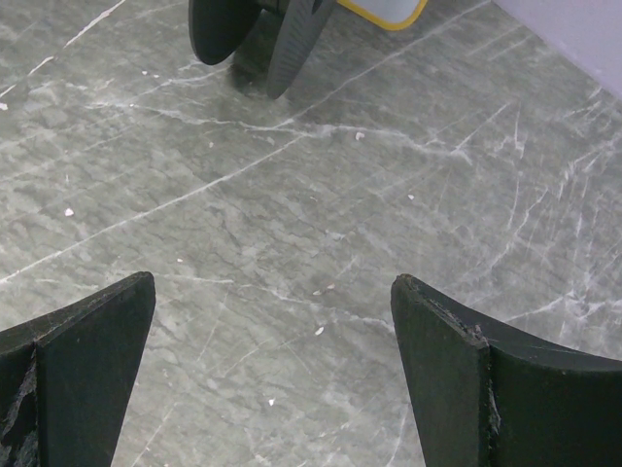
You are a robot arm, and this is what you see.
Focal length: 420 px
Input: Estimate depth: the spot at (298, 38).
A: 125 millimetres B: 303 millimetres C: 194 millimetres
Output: B
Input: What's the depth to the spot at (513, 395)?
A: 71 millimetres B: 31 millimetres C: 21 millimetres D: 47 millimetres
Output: A
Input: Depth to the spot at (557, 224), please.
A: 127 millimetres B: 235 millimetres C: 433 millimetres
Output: C
